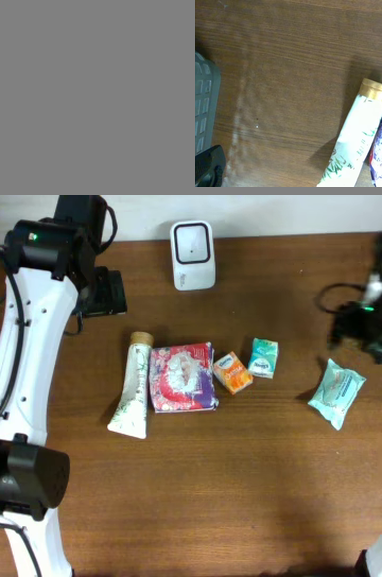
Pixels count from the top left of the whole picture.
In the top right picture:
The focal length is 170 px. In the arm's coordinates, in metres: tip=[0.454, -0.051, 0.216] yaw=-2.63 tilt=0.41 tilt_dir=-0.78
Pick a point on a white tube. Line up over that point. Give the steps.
White tube: pixel (353, 137)
Where the gripper would land: (323, 105)
Gap right in the picture ≈ 0.052 m
Gap up in the picture ≈ -0.050 m
Picture right, in the arm's axes = (cos(yaw), sin(yaw)) = (cos(-2.63), sin(-2.63)) = (-0.872, -0.490)
Picture up, in the arm's axes = (-sin(yaw), cos(yaw)) = (0.490, -0.872)
Move = gap right × picture right + gap up × picture up = 0.052 × (-0.872, -0.490) + (-0.050) × (0.490, -0.872) = (-0.070, 0.018) m
New position = tip + move = (0.454, -0.051) + (-0.070, 0.018) = (0.384, -0.033) m
Distance to move = √((-0.070)² + 0.018²) = 0.072 m
Already lined up (within 0.02 m)? 0.072 ≥ 0.02, so no
